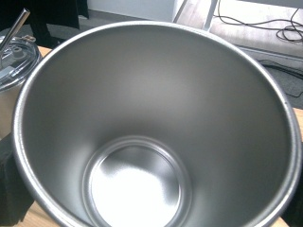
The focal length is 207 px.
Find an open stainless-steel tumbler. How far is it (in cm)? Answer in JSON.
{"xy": [156, 128], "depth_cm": 12.3}
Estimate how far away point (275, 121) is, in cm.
7.1
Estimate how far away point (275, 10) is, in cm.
191.9
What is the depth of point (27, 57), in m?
0.21
